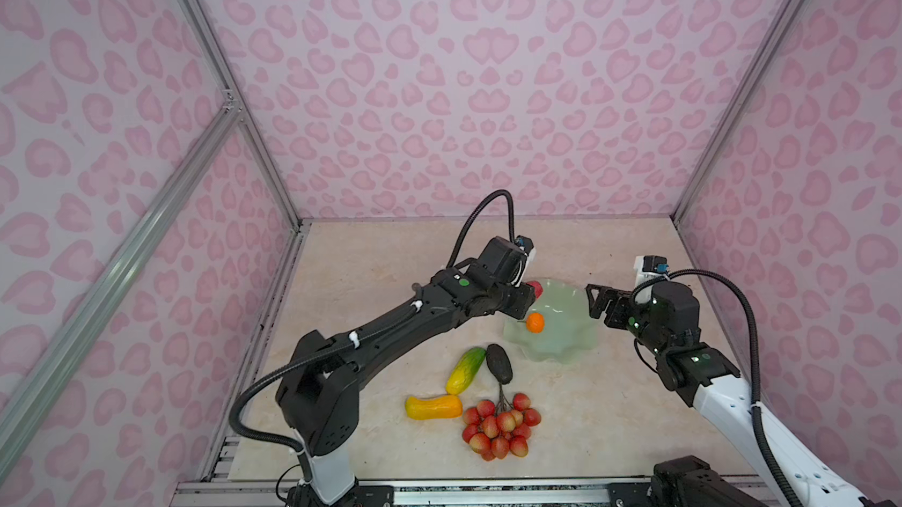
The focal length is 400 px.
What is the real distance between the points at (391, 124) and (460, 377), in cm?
64.6
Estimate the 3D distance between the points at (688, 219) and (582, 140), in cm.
45.4
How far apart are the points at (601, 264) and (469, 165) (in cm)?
46.5
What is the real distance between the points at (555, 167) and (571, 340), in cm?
48.6
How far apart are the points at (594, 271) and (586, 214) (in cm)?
23.7
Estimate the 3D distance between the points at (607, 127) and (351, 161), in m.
0.691
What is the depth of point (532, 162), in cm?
112.0
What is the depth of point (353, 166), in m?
1.123
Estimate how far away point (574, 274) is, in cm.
110.6
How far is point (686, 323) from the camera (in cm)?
59.7
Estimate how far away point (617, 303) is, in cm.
71.5
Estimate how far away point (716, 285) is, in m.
1.107
